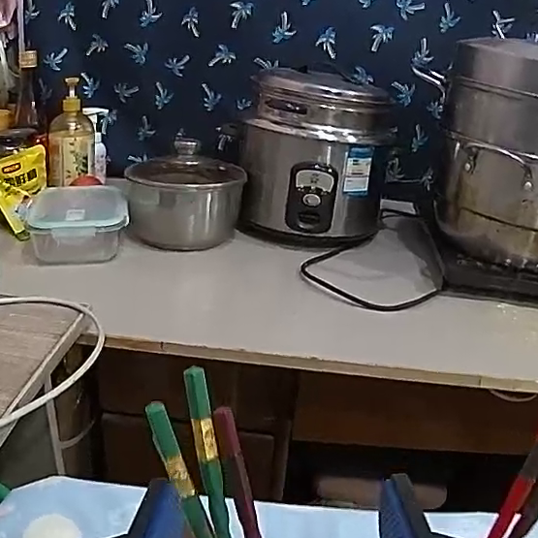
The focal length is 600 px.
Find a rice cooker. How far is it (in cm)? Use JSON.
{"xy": [315, 136], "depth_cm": 84.2}
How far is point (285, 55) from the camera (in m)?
1.04
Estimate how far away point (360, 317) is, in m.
0.74
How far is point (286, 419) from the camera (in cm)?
83.4
